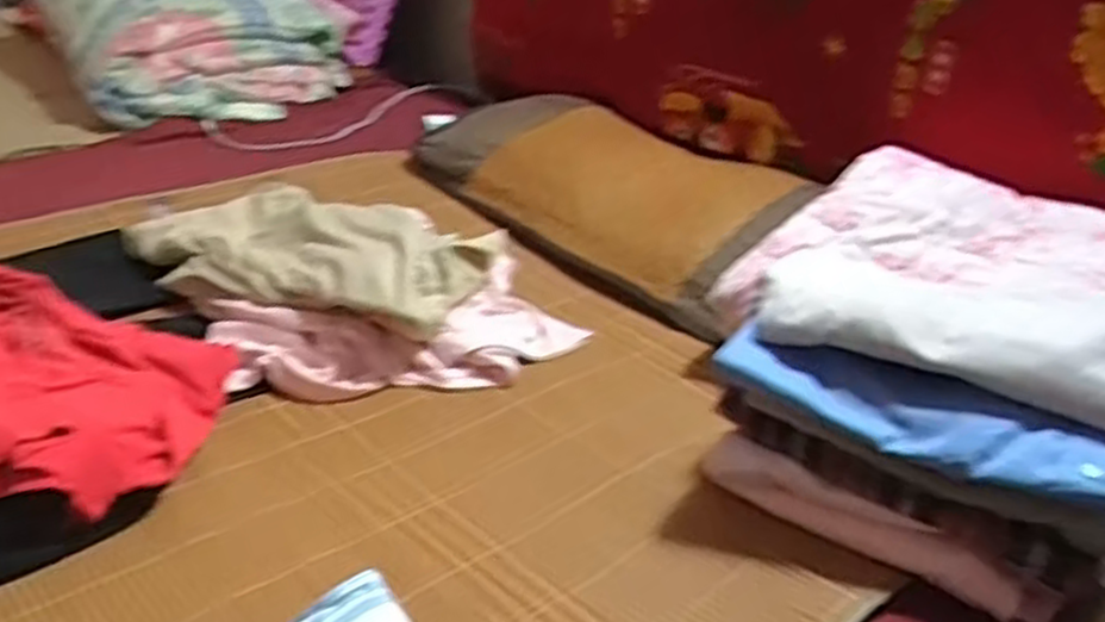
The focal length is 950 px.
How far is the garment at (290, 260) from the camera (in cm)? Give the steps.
Edge pixels: (135, 224), (482, 287)
True span: about 38.7 cm
Apparent span = sqrt((482 - 135)^2 + (287 - 224)^2) = 353 px
Distance from the camera = focal length * true span / apparent span = 950 * 38.7 / 353 = 104.2 cm
